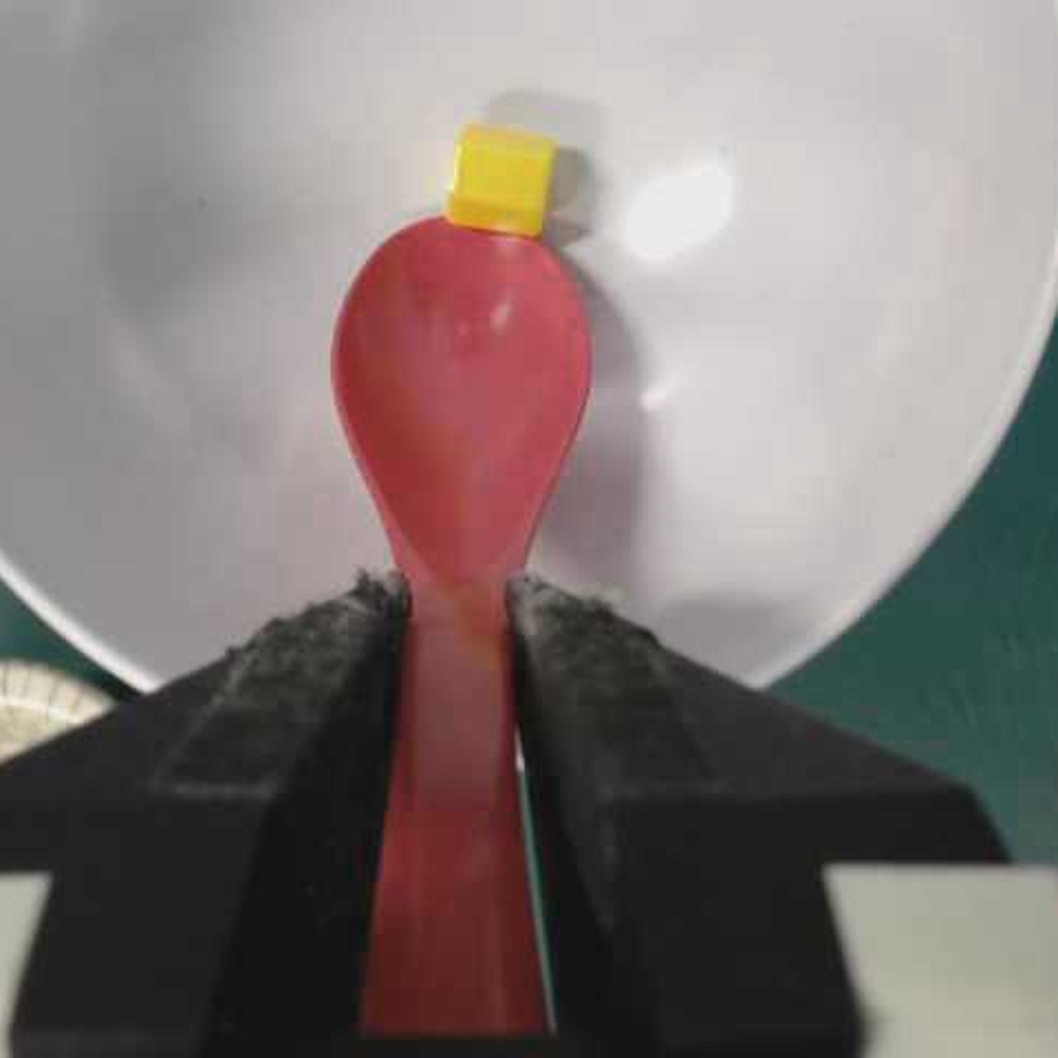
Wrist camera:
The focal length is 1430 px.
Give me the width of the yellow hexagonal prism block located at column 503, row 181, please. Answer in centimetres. 1.4cm wide.
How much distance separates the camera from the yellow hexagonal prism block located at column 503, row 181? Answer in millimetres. Approximately 209mm.
